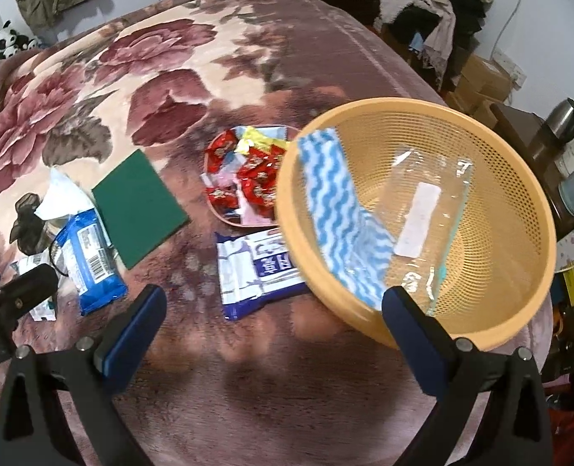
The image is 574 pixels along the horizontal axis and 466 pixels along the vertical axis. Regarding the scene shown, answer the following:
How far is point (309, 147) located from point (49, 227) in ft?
1.282

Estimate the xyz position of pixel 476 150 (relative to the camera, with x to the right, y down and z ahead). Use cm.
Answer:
(23.1, -9.4, 24.0)

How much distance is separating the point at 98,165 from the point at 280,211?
1.125ft

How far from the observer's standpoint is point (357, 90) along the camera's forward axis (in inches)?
15.34

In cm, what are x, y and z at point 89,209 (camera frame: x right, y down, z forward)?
(-25.7, -2.8, 26.5)

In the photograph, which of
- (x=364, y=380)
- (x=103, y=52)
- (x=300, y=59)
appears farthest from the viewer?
(x=103, y=52)

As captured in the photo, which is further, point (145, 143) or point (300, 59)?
point (300, 59)

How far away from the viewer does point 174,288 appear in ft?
0.821

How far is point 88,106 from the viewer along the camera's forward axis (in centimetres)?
40.4

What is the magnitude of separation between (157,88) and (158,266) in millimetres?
383

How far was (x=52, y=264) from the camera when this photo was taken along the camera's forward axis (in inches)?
9.90

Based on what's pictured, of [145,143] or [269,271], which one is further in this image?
[145,143]

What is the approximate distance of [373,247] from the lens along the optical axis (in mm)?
267

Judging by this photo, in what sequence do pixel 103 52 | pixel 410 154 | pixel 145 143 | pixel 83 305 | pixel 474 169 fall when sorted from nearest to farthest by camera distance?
pixel 83 305 → pixel 474 169 → pixel 410 154 → pixel 145 143 → pixel 103 52

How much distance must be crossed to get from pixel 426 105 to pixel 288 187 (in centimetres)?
21.0

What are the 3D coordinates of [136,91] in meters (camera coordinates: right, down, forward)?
(-0.313, -0.295, 0.415)

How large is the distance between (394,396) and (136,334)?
8.64 inches

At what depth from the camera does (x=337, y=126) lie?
0.258 meters

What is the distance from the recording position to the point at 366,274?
0.249m

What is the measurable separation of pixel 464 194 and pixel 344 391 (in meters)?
0.244

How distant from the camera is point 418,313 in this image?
0.084 metres

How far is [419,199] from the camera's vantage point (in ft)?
0.885
